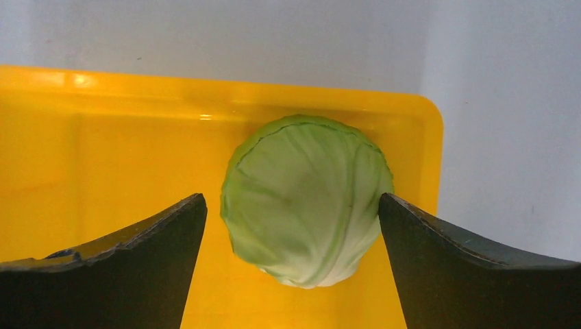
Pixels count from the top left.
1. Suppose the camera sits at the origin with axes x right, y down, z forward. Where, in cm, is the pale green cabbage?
(0.6, 1.5, 13.7)
